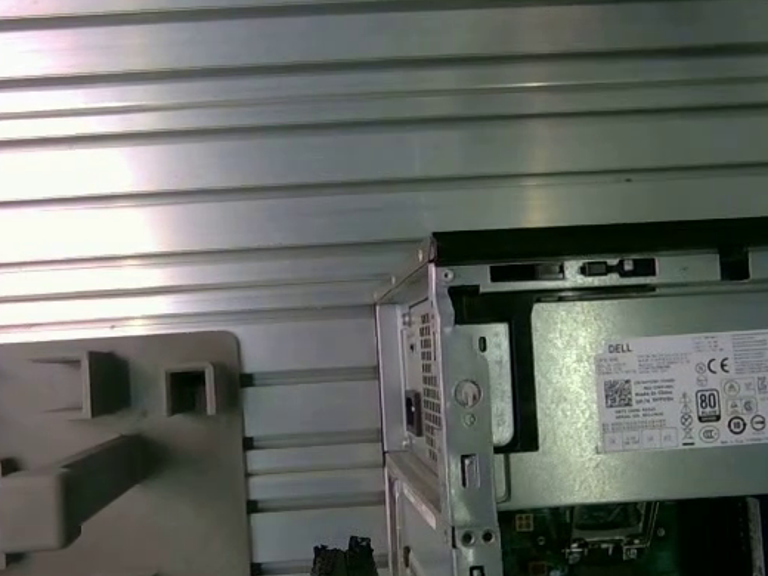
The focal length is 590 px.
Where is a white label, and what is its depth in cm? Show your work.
Pixel: (687, 389)
Edges: (688, 336), (695, 446)
Size in the image = sqrt((695 - 688)**2 + (446 - 336)**2) = 110 px
Real size ~ 4.1 cm
Depth = focal length * real size / size in the image = 590 * 4.1 / 110 = 22.0 cm
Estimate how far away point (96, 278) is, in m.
0.373
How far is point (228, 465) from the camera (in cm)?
36.6
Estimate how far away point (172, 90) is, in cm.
37.8
